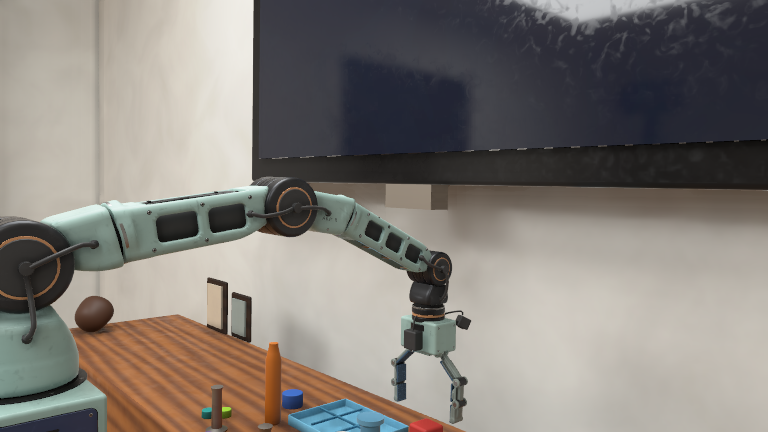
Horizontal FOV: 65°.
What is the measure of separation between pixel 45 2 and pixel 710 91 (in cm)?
379.3

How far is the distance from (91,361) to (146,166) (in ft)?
5.749

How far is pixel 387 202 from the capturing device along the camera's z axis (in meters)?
1.548

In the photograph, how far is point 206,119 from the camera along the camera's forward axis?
8.955ft

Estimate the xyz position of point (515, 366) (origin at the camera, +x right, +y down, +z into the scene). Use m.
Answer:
(0.328, 0.375, 1.506)

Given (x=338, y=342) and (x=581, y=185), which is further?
(x=338, y=342)

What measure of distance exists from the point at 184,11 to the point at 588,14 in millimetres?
2252

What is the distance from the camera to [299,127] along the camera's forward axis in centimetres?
190.5

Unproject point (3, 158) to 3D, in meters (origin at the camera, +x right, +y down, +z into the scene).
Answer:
(-2.200, -0.333, 3.495)

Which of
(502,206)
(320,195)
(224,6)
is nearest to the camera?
(320,195)

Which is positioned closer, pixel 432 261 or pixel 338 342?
pixel 432 261

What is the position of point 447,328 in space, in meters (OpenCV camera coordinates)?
(0.119, 0.211, 1.135)

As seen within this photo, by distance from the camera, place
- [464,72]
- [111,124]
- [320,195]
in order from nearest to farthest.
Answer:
[320,195] → [464,72] → [111,124]

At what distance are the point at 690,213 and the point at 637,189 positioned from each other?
117mm

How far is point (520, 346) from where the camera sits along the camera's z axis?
4.900 feet

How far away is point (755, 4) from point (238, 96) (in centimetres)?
196.4

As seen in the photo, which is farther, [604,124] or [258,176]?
[258,176]

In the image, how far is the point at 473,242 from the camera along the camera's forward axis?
1.598 meters

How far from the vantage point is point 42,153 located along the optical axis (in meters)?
3.628

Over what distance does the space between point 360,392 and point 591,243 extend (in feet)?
2.174

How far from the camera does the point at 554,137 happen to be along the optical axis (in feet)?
4.038

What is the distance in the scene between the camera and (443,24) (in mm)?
1448

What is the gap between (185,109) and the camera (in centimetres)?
289.1
